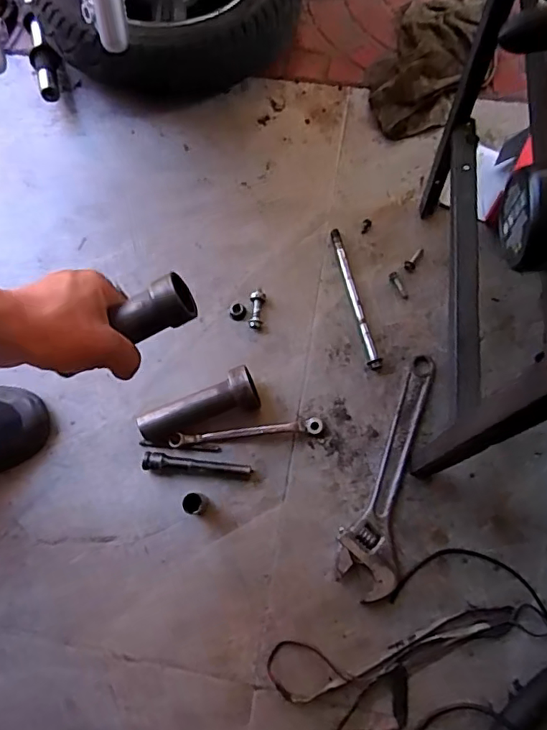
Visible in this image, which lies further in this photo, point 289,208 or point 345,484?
point 289,208

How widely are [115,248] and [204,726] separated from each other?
0.582 m

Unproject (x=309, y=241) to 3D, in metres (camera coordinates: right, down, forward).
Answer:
(0.049, -0.165, 0.700)

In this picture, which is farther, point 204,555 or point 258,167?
point 258,167

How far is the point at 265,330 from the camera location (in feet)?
2.199

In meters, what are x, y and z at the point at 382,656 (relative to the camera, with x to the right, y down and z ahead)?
(0.118, 0.313, 0.561)

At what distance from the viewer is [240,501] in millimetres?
617

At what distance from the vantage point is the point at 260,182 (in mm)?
730

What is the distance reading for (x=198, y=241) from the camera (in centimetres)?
70.7

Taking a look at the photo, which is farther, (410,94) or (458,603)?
(410,94)

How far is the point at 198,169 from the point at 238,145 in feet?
0.228

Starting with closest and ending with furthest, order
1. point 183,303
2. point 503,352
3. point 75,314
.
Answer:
point 75,314 < point 183,303 < point 503,352

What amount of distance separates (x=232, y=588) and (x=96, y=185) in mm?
567

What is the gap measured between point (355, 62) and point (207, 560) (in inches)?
29.63

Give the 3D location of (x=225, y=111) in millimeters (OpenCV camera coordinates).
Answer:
(-71, -372, 766)

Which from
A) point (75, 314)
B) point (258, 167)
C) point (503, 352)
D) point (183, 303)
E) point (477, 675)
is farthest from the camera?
point (258, 167)

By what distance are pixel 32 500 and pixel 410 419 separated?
464mm

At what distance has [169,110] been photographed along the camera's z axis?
0.770 meters

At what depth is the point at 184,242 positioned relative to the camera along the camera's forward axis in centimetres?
70.5

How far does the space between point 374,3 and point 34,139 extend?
58.2 cm

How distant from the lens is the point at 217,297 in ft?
2.264

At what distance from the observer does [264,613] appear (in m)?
0.587

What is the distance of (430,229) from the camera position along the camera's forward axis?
0.702 meters
